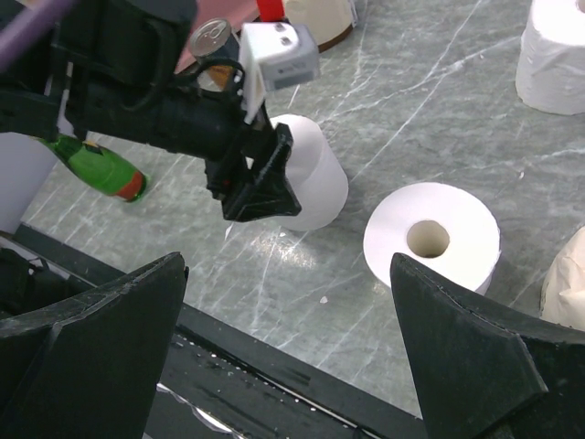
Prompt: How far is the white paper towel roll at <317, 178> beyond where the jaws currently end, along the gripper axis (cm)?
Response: 20.0

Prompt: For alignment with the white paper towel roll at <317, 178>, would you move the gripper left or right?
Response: right

